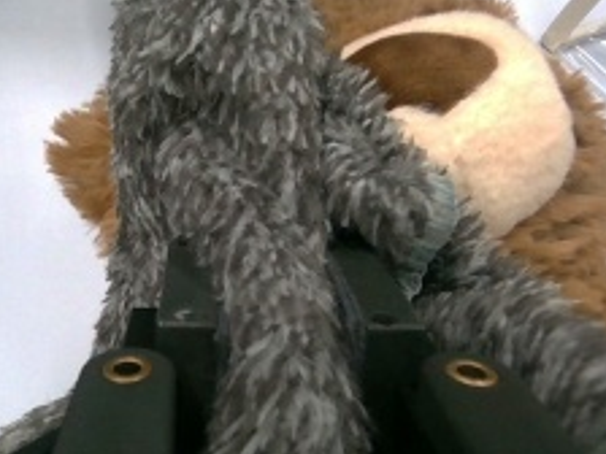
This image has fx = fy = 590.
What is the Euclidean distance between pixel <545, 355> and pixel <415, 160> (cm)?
The Euclidean distance from pixel <545, 355> to pixel <415, 160> measures 3.5cm.
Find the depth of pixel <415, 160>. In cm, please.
The camera is separated from pixel <415, 160> by 10.0cm.
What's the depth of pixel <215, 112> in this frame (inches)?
The camera is separated from pixel <215, 112> by 3.9in.
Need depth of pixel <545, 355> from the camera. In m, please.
The z-distance from the camera to pixel <545, 355> is 0.089m.
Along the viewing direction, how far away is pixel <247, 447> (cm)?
Measured from the camera, pixel <247, 447> is 6.7cm away.
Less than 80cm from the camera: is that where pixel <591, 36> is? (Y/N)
Y
